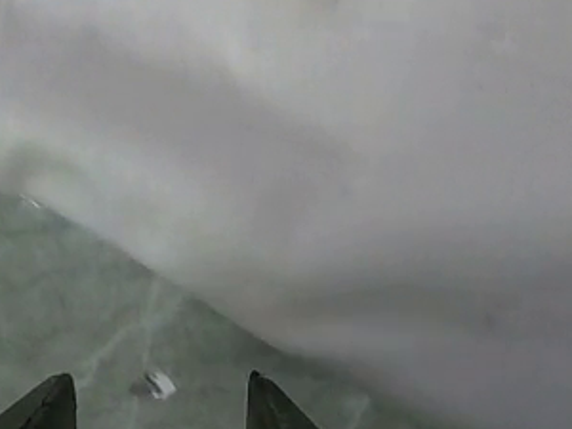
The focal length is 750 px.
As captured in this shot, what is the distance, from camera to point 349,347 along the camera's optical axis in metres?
0.155

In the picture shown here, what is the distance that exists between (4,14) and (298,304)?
9.0 centimetres

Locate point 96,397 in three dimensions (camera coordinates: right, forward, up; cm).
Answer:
(-5.0, 19.0, -4.8)

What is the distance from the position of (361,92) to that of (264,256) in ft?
0.120

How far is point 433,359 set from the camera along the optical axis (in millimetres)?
155

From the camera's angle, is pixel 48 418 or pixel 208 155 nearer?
pixel 48 418

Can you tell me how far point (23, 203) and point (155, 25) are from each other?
0.056m

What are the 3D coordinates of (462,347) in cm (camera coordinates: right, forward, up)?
(3.5, 15.4, -2.7)

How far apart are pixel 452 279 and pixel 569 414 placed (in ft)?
0.119

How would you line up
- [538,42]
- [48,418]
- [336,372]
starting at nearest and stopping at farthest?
[48,418]
[538,42]
[336,372]

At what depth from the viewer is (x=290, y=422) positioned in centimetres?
11.4

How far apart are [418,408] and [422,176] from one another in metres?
0.049

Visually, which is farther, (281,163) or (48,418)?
(281,163)

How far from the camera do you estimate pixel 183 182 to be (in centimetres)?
15.5

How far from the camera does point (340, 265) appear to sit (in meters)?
0.153

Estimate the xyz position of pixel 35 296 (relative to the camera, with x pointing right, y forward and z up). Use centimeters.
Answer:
(-6.4, 18.5, -2.1)

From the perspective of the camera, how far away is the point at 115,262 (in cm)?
17.5

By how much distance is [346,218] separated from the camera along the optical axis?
152mm

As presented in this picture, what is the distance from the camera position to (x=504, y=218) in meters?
0.147

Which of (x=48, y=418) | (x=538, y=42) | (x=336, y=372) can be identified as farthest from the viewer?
(x=336, y=372)

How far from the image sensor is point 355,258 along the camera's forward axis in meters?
0.152

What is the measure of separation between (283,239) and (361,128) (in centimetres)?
2.6
